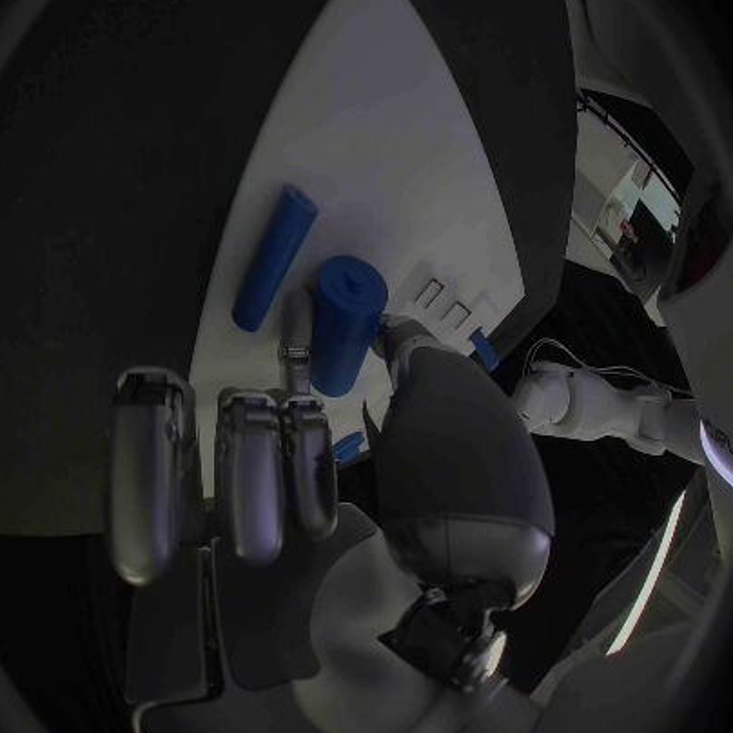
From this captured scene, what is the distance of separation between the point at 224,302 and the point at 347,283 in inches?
2.19

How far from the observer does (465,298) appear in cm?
22.2

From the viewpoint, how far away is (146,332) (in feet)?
0.27

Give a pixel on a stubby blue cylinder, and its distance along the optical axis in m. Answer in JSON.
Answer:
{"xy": [345, 322], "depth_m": 0.103}

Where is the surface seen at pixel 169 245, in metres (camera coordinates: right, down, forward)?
(-0.073, -0.037, 0.068)

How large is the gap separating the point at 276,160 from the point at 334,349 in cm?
7.0

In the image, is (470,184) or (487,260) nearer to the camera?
(470,184)

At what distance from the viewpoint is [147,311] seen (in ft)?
0.25

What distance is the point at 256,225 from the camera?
0.265ft

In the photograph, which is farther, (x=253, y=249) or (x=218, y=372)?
(x=218, y=372)

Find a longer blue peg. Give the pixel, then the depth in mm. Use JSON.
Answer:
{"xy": [273, 256], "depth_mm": 77}

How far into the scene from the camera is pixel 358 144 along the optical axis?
3.12 inches

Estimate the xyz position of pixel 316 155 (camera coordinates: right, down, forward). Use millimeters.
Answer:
(-16, -62, 75)

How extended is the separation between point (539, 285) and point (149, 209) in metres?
0.49

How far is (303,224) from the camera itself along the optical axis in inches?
2.95

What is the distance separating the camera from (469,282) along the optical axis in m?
0.20

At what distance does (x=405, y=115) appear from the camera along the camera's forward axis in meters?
0.08

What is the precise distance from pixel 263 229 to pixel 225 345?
0.06 m

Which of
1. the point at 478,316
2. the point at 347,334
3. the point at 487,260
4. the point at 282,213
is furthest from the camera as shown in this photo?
the point at 478,316
